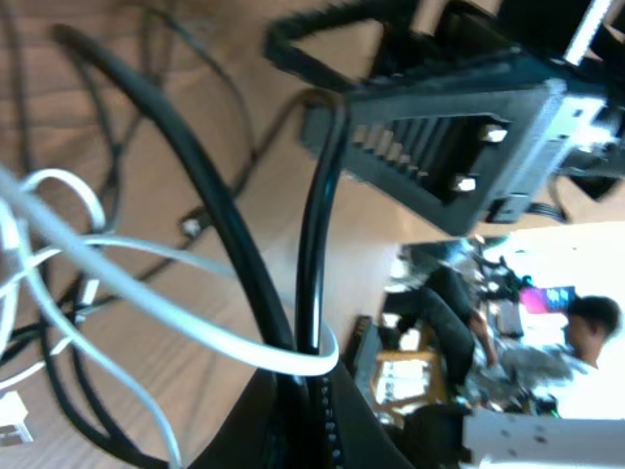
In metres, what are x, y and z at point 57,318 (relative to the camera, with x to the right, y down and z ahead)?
(-0.129, 0.043, 0.210)

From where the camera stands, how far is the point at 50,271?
0.731 ft

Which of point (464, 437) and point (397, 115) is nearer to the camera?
point (397, 115)

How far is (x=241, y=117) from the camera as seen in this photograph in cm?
40.8

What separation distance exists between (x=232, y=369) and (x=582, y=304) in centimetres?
209.8

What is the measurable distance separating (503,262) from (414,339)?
887mm

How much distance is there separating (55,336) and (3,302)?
0.034 meters

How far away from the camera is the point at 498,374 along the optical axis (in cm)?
182.7

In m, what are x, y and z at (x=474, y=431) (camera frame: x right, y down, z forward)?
(0.158, 0.192, 0.413)

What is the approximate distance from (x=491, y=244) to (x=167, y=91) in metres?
2.637

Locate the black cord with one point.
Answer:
[224,222]

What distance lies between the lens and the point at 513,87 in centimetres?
13.4

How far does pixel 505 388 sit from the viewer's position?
5.892ft

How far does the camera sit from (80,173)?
9.62 inches

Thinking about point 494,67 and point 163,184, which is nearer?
point 494,67

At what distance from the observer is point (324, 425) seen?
71mm

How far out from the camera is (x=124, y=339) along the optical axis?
0.263 m

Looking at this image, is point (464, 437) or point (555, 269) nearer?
point (464, 437)
